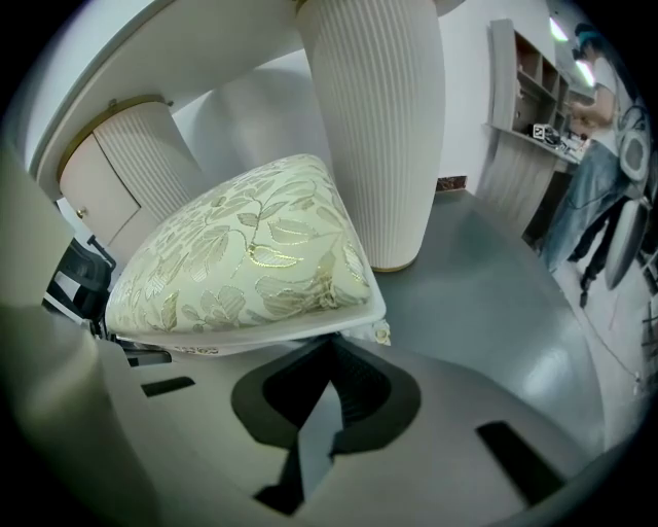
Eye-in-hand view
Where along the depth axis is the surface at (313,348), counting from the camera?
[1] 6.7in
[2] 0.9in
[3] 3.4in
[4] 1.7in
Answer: 3
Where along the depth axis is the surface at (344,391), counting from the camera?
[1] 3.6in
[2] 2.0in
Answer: 1
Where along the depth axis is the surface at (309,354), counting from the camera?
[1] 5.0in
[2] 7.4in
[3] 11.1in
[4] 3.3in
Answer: 4
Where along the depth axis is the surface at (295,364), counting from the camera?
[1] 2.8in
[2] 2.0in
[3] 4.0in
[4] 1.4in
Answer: 1
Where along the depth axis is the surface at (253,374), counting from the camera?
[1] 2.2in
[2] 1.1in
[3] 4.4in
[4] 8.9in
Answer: 1
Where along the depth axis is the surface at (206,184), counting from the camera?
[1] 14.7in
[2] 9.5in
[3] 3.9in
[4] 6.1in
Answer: 1
